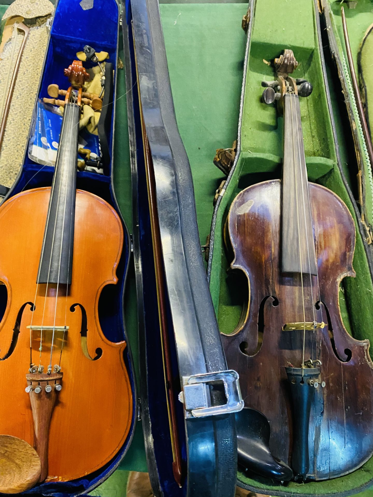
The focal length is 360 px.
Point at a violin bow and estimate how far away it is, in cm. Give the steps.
Position in the image: (160, 301)
Opposite edges: (132, 27), (181, 486)
Span in the image = √((181 - 132)² + (486 - 27)²) = 462 px
Real span ≈ 66.6 cm
Distance = focal length × real span / span in the image = 360 × 66.6 / 462 = 51.9 cm
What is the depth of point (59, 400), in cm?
60.1
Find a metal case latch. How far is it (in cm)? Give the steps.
Position in the image: (211, 394)
Opposite edges: (178, 398), (240, 390)
Span in the image = √((240 - 178)² + (398 - 390)²) = 63 px
Real span ≈ 6.4 cm
Distance = focal length × real span / span in the image = 360 × 6.4 / 63 = 36.6 cm
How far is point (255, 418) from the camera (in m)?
0.589
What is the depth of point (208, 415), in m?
0.359
